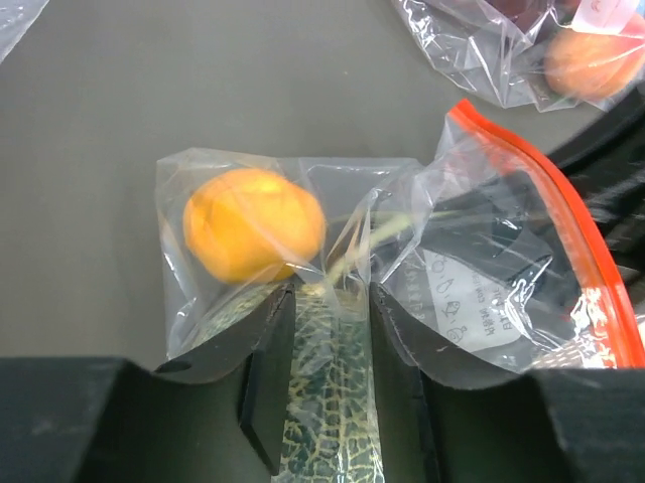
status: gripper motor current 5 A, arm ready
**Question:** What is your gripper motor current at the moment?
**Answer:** My gripper motor current is 5 A.

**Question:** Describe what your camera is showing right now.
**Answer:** Your two black gripper fingers are over a clear zip bag with a yellow-orange fruit and a netted green melon in it, on a grey surface, with another bag at the top right.

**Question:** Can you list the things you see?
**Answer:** clear plastic bags, round fruit, netted green melon, black gripper fingers, grey surface

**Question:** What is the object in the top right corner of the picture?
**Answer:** a clear bag with an orange, peach-like fruit

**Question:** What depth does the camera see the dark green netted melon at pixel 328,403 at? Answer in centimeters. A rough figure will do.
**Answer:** The camera is 13 centimeters from the dark green netted melon at pixel 328,403.

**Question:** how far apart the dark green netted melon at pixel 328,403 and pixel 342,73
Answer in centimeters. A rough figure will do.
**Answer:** Approximately 26 centimeters.

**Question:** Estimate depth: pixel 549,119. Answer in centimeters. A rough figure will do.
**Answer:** I'd say 37 centimeters.

